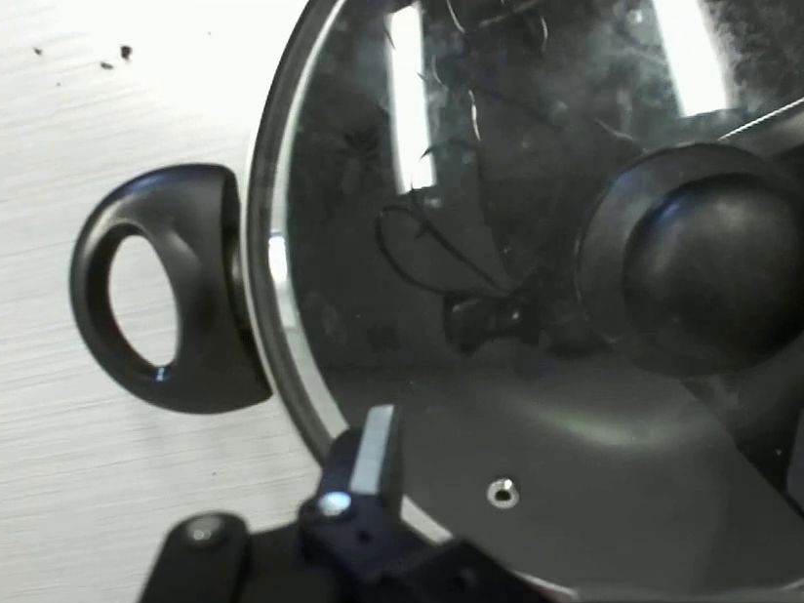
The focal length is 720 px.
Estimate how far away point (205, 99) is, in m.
0.320
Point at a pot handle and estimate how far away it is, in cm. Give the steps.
Location: (172, 208)
Opposite edges: (142, 175), (181, 411)
Size in pixels = sqrt((181 - 142)^2 + (411 - 175)^2) = 239 px
Actual size ≈ 7.6 cm
Distance from the camera = focal length * actual size / size in pixels = 720 * 7.6 / 239 = 22.9 cm
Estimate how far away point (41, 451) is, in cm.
37.2
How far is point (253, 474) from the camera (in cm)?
36.6
